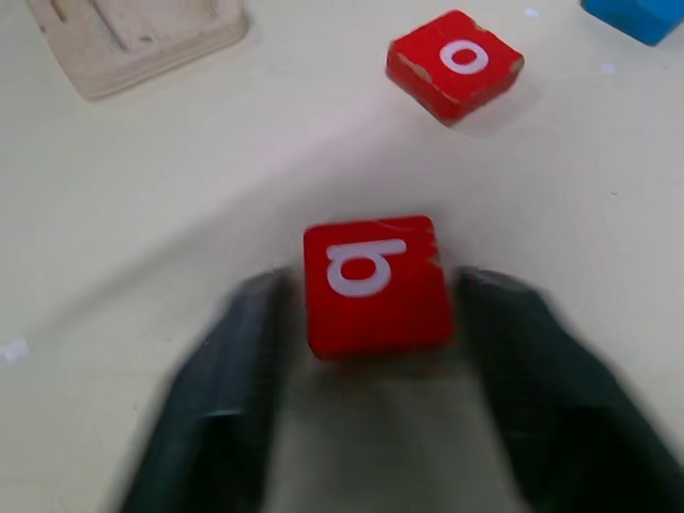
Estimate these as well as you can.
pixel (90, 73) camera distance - 13.1 cm
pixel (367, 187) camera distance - 11.9 cm
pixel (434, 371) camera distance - 9.6 cm
